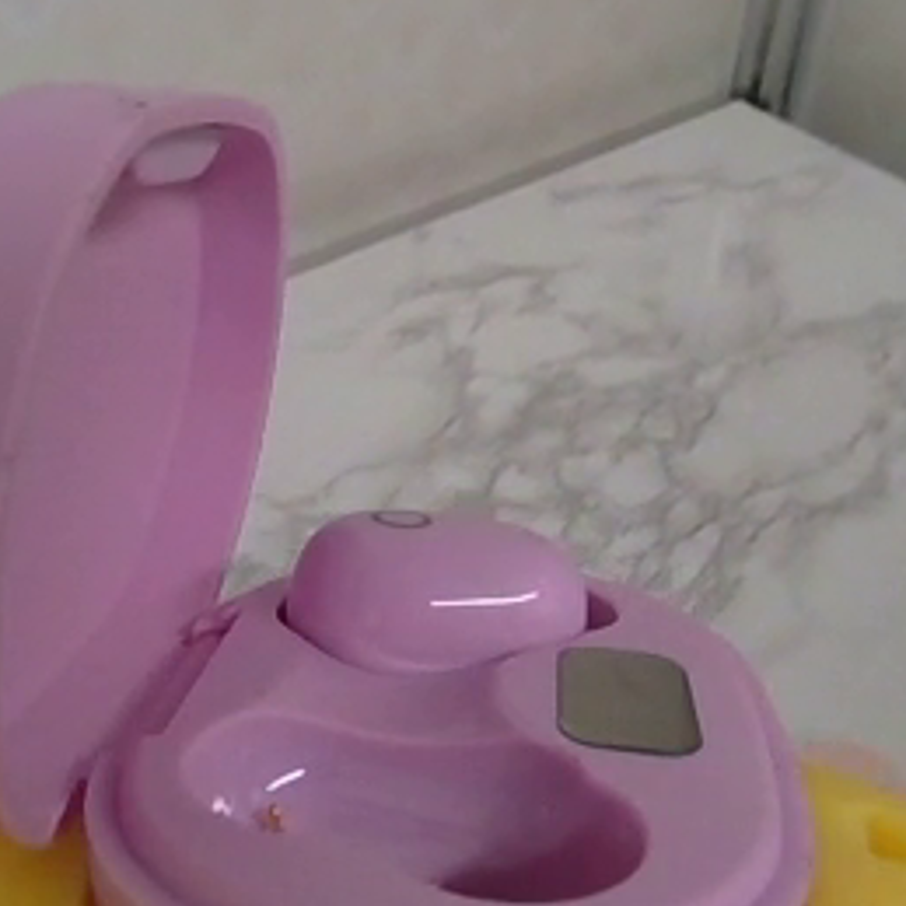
To push the seated earbud near (x=393, y=592) away from the lid, which side of the seated earbud near (x=393, y=592) does my hand go on, right or left, from the camera's view?
=> left
To pass between the seated earbud near (x=393, y=592) and the lid without going around either, which side of the lid should the fingers skim past, right or left?
=> right
